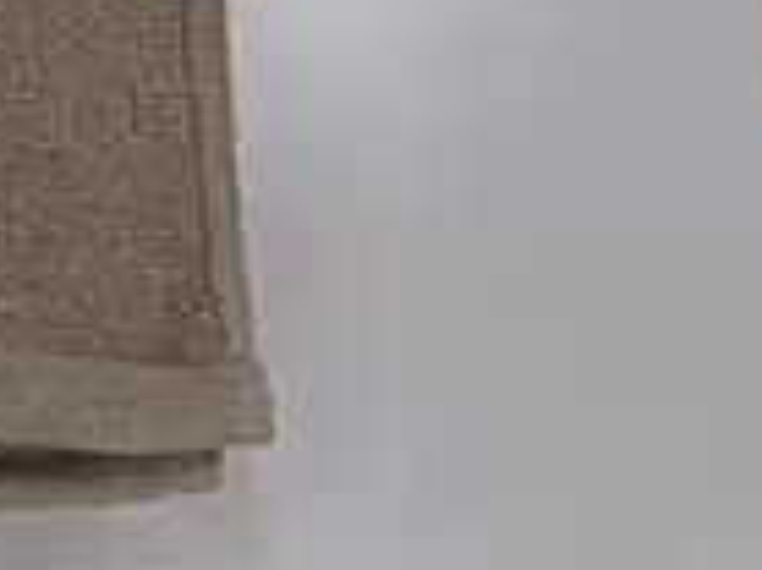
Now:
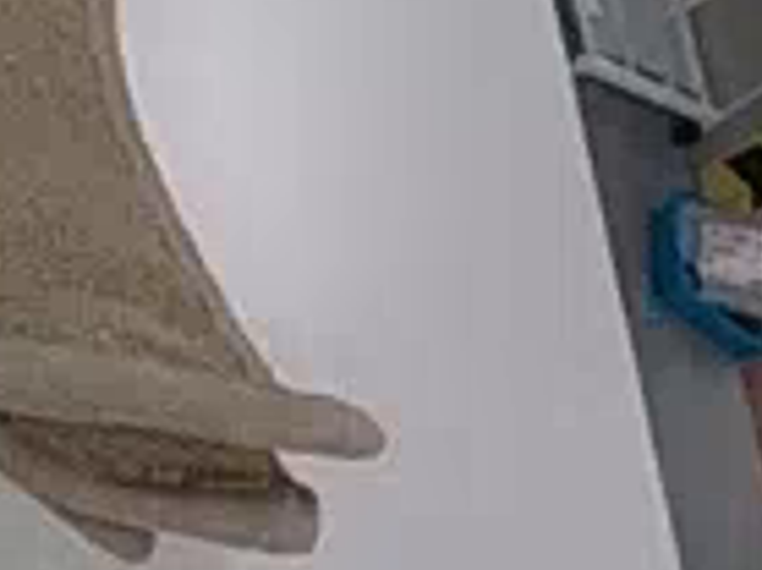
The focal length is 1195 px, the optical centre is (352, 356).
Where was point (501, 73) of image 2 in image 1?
out of view
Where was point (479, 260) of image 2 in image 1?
out of view
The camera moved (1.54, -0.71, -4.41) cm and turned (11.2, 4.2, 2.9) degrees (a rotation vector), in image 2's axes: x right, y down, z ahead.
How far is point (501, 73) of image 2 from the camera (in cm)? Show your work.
Same point in image 1: out of view, so can't triangulate
Estimated depth ≈ 48.4 cm
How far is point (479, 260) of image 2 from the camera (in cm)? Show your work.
Same point in image 1: out of view, so can't triangulate
Estimated depth ≈ 43.3 cm
